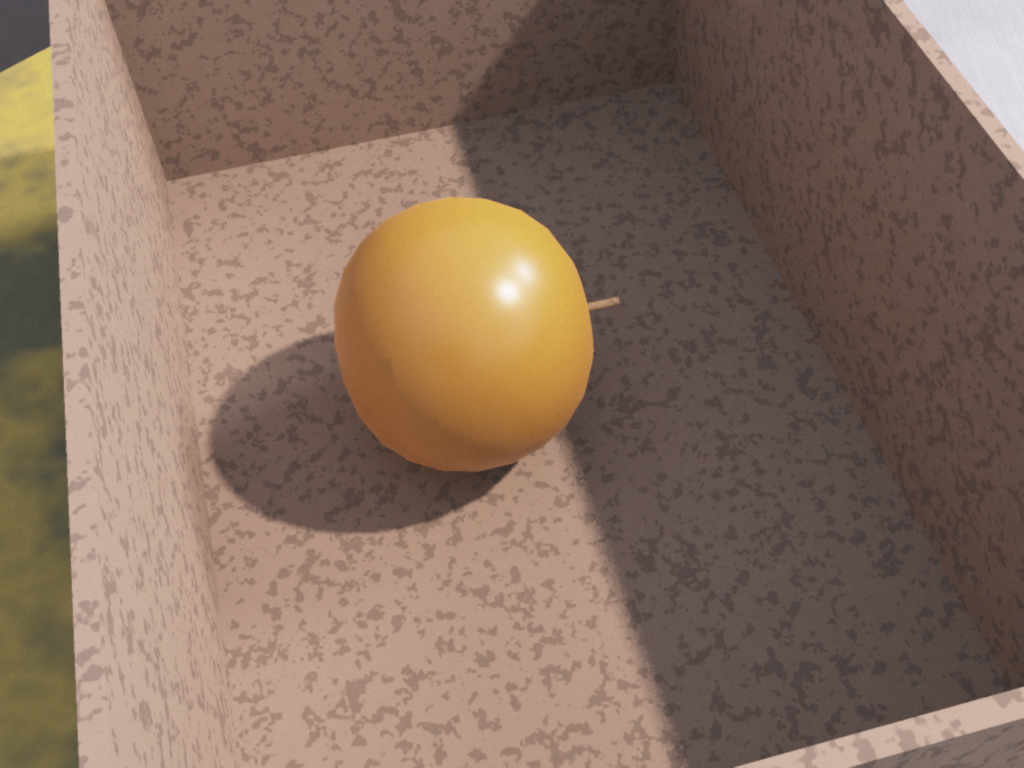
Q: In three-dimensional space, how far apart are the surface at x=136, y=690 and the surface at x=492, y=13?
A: 11.0 in
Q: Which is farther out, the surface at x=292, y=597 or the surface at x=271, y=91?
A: The surface at x=271, y=91
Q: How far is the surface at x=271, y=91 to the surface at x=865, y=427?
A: 8.9 in
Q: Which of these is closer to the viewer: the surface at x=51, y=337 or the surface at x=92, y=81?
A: The surface at x=92, y=81
